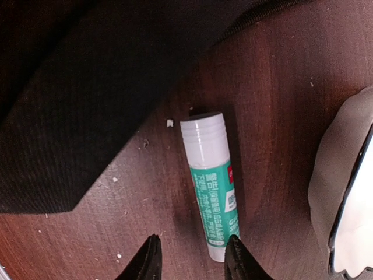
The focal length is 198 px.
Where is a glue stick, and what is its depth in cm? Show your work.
Pixel: (211, 186)
Endpoints: (195, 191), (234, 184)
Span in pixels = sqrt((234 - 195)^2 + (191 - 184)^2) = 40 px
Physical span: about 1.9 cm
Distance from the camera = focal length * physical span / span in pixels = 198 * 1.9 / 40 = 9.4 cm
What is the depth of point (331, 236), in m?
0.066
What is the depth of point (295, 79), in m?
0.095
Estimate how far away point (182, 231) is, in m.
0.113
